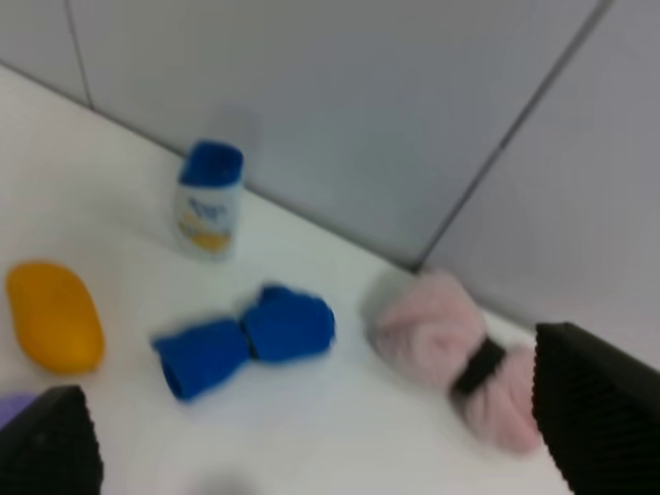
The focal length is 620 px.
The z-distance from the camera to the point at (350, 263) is 63.0 centimeters.
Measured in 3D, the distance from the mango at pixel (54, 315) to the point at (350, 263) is 27.9 centimeters.
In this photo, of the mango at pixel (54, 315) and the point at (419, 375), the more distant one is the point at (419, 375).
